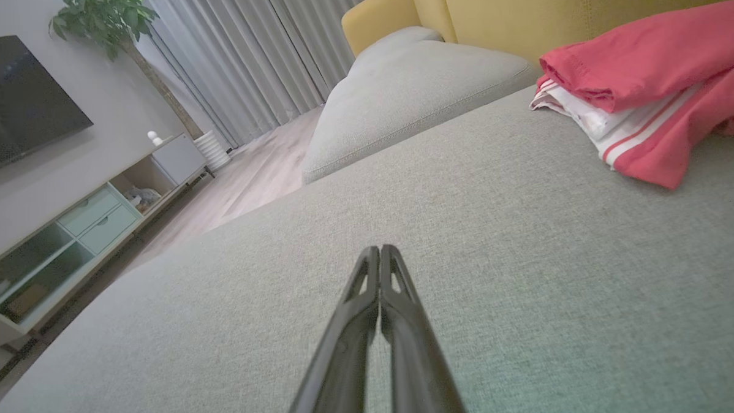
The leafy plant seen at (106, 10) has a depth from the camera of 252.3 centimetres.
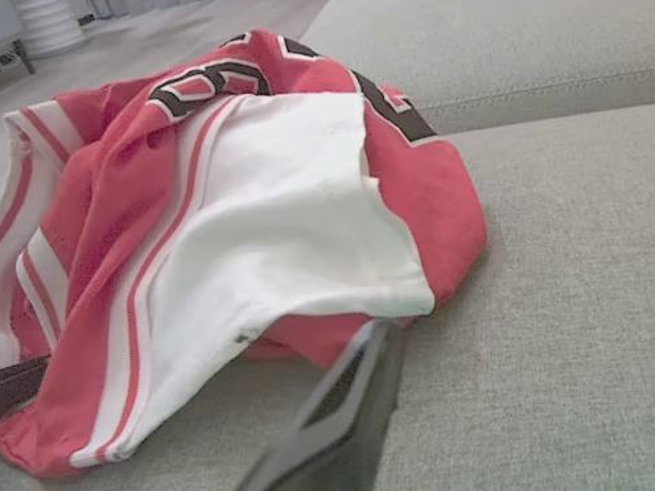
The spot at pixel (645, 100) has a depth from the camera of 54.7 centimetres.
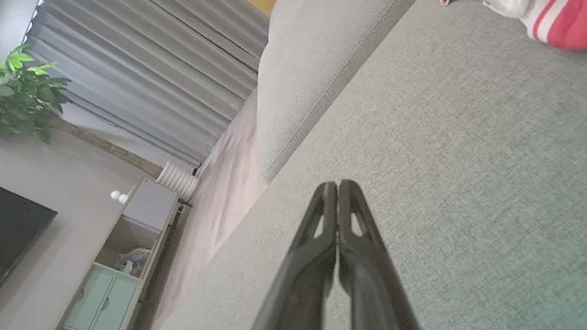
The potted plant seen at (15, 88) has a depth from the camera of 293.1 centimetres.
